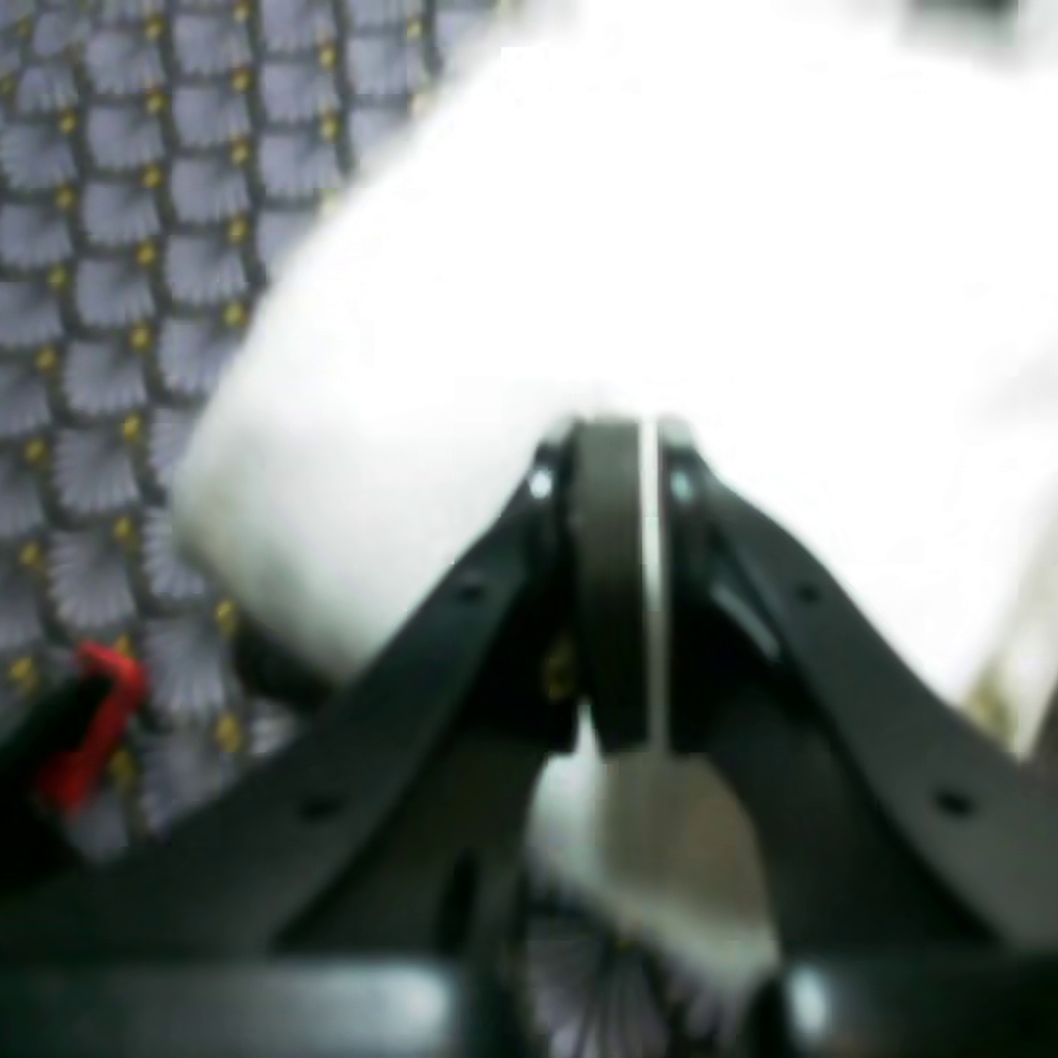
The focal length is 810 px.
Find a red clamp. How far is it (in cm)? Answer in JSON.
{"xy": [71, 773], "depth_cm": 18.1}
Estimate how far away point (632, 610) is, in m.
0.093
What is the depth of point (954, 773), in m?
0.061
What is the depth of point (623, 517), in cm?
9.4
